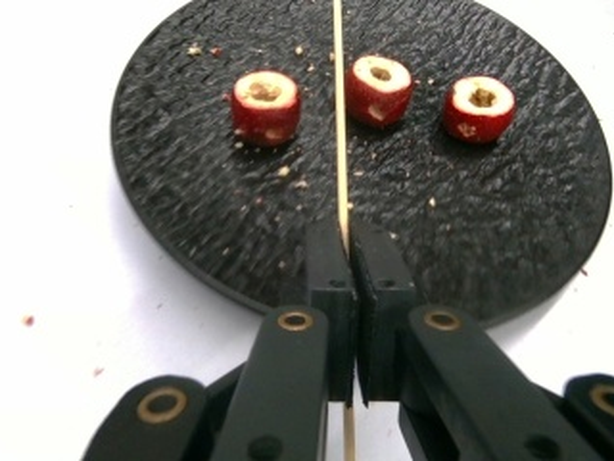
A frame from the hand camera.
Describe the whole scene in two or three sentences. A black gripper holds a thin wooden stick over a round, black, textured plate on a white surface. Three short red-skinned pieces with pale tops and hollowed centres sit on the plate. Small crumbs are scattered on the plate and the surface around it.
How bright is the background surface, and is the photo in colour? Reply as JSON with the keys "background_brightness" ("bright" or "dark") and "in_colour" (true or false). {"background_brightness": "bright", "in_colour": true}
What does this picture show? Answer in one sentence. It shows a black gripper holding a thin wooden stick above a dark round plate with three red-skinned, hollowed pieces on it.
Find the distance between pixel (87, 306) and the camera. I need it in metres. 0.146 metres
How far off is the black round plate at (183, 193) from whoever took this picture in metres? 0.152 metres
